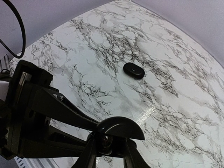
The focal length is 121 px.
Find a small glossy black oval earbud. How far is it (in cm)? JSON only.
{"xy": [134, 70], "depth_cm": 34.1}
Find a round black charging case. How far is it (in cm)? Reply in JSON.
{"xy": [119, 128], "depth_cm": 9.2}
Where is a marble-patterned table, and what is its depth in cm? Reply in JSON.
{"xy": [175, 115], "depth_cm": 30.1}
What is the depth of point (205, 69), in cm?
37.3
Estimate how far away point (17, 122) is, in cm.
7.9
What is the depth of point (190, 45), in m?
0.425
